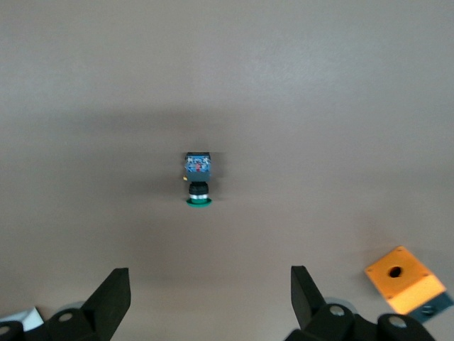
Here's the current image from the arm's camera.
width across the orange block at [407, 284] = 2.9 inches
